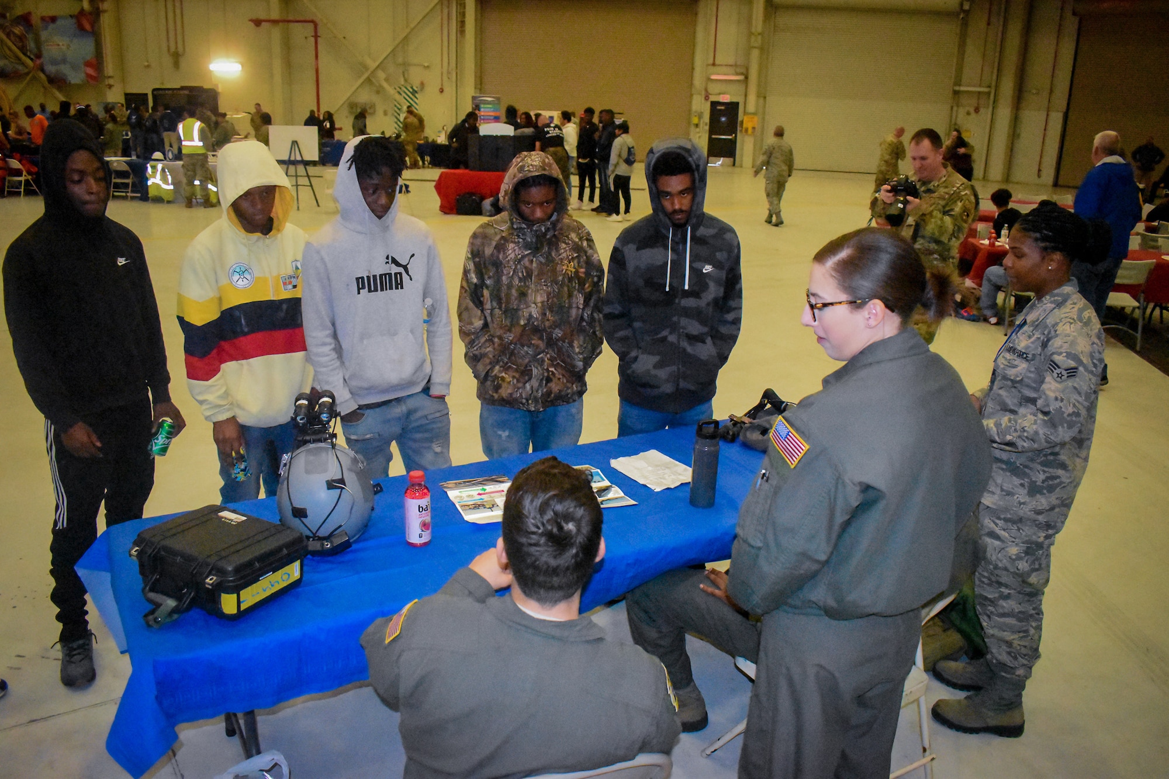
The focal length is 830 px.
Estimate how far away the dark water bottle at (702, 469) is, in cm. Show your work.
Edge pixels: (709, 419), (701, 507)
Physical size ~ 26.2 cm
Apparent size = sqrt((709 - 701)**2 + (507 - 419)**2) = 88 px
Depth = focal length * physical size / apparent size = 830 * 26.2 / 88 = 247.1 cm
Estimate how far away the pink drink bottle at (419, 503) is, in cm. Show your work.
Edge pixels: (415, 470), (418, 546)
Physical size ~ 20.1 cm
Apparent size = sqrt((418 - 415)**2 + (546 - 470)**2) = 76 px
Depth = focal length * physical size / apparent size = 830 * 20.1 / 76 = 219.5 cm
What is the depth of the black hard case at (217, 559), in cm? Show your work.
Edge pixels: (142, 579), (307, 543)
Physical size ~ 37.6 cm
Apparent size = sqrt((307 - 142)**2 + (579 - 543)**2) = 169 px
Depth = focal length * physical size / apparent size = 830 * 37.6 / 169 = 184.7 cm
